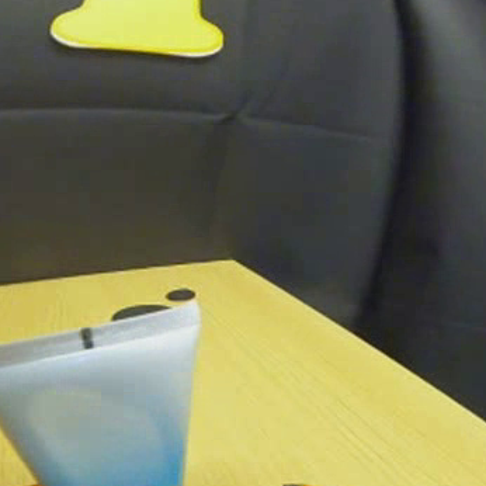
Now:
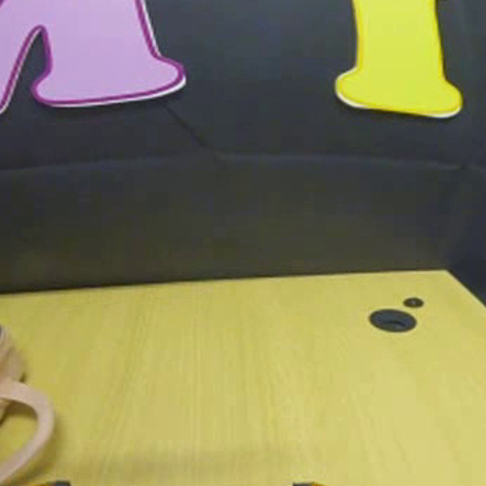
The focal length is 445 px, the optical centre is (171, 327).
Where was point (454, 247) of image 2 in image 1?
[236, 228]
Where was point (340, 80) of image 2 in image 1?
[59, 20]
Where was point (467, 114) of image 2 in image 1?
[230, 55]
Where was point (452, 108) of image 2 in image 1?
[210, 47]
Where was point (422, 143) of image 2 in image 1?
[171, 92]
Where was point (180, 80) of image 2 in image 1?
out of view
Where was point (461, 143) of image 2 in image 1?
[225, 91]
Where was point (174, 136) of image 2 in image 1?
out of view
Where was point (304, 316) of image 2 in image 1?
[12, 324]
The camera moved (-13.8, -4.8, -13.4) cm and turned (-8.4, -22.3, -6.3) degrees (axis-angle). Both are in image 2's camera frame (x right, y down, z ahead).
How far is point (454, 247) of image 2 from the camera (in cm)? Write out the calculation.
Match in image 1: (236, 228)
Lens distortion: too large to triangulate
Depth ≈ 54.2 cm
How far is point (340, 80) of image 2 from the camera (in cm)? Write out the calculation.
Match in image 1: (59, 20)
Lens distortion: too large to triangulate
Depth ≈ 39.5 cm
